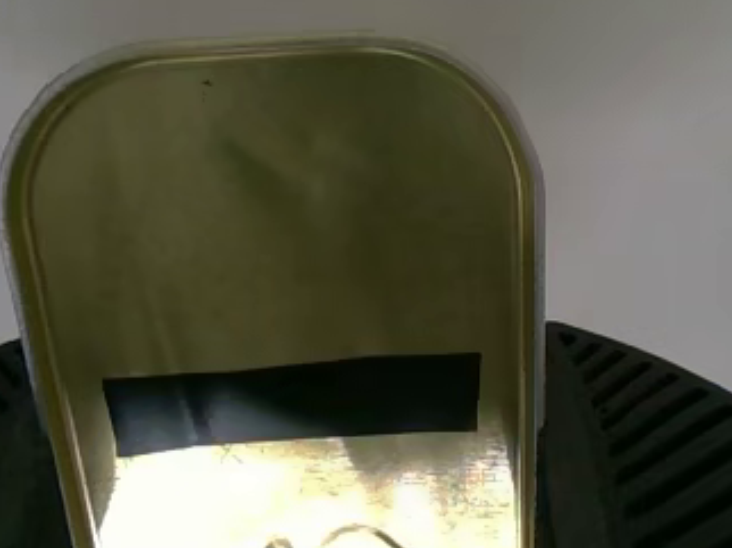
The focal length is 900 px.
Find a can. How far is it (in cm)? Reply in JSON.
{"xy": [271, 244], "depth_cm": 9.4}
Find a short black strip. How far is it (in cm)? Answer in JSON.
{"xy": [378, 394], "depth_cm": 9.9}
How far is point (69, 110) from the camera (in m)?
0.089
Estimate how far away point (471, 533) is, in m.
0.103
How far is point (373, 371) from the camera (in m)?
0.098
